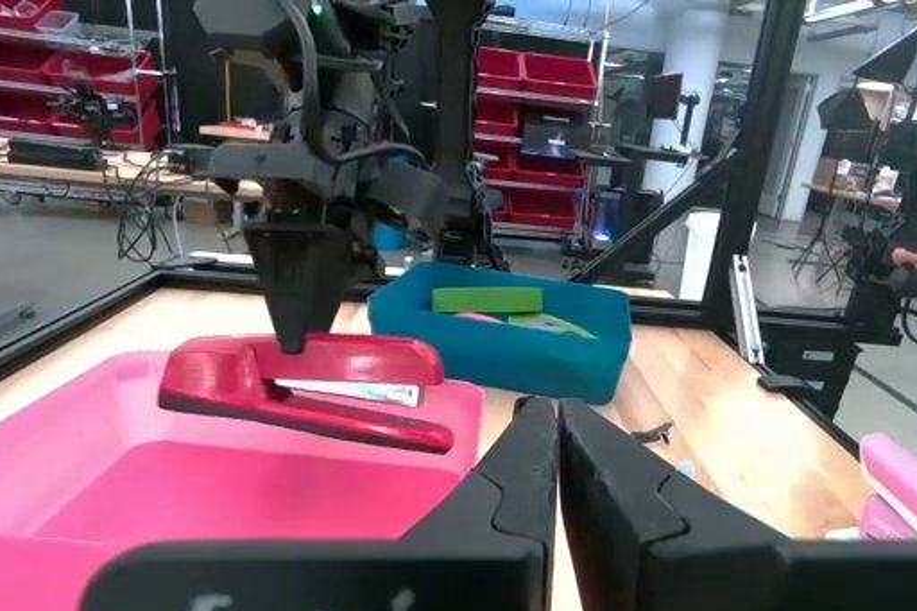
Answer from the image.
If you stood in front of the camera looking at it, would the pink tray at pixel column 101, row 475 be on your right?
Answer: Yes.
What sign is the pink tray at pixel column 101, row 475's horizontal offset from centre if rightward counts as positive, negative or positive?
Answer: Negative.
